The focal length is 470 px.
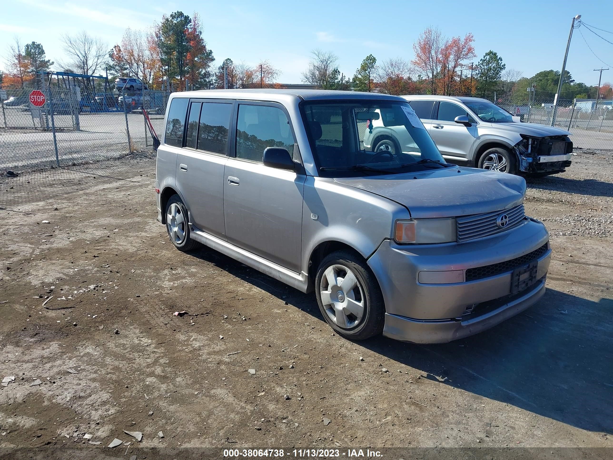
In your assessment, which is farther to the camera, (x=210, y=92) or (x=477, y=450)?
(x=210, y=92)

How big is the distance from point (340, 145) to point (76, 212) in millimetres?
5760

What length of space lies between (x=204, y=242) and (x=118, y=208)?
3.77 m

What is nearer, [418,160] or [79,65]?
[418,160]

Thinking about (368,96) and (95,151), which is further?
(95,151)

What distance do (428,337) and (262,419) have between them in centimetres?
132

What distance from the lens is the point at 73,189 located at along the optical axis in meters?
10.1

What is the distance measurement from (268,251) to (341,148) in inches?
47.4

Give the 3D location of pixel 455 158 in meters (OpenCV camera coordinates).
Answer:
(3.53, -1.68, 11.03)

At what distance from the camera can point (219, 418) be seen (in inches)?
117

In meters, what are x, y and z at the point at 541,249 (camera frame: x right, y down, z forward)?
(2.01, 0.17, 4.00)

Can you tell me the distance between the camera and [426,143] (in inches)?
191

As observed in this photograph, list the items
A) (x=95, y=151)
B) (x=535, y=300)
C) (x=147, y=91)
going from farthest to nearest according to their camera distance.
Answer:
(x=147, y=91) → (x=95, y=151) → (x=535, y=300)

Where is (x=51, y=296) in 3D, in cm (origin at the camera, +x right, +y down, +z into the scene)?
(-262, 68, 479)

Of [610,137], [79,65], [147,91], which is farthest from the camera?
[79,65]

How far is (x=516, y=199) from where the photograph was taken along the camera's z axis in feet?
12.8

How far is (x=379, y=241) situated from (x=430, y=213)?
0.41 metres

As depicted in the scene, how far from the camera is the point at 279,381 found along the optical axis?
339 cm

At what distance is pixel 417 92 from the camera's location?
50188 mm

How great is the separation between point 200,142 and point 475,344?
3.64 metres

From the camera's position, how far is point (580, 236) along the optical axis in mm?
6852

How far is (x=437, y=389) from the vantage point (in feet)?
10.8

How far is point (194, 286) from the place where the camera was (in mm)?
5129
